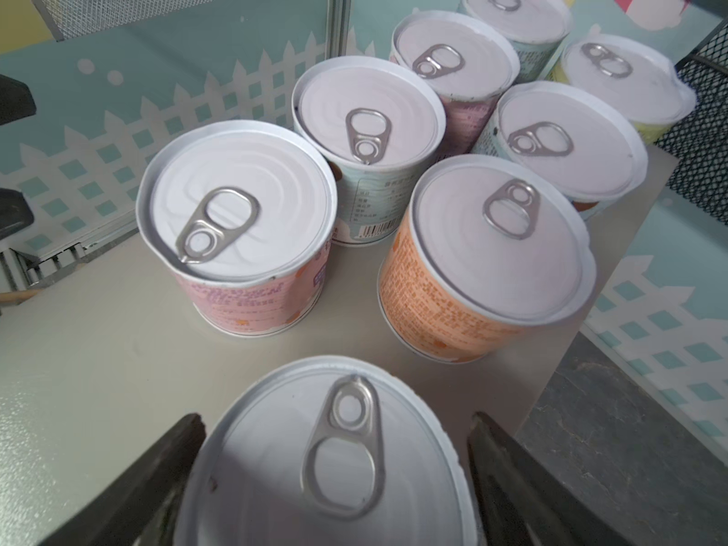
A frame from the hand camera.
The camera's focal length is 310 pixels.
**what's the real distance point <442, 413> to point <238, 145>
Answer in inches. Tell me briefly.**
5.9 inches

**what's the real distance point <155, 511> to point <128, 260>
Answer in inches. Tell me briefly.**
5.1 inches

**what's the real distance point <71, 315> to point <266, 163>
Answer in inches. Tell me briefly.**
4.9 inches

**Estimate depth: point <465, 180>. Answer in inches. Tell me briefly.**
Point <465, 180> sits about 5.4 inches away.

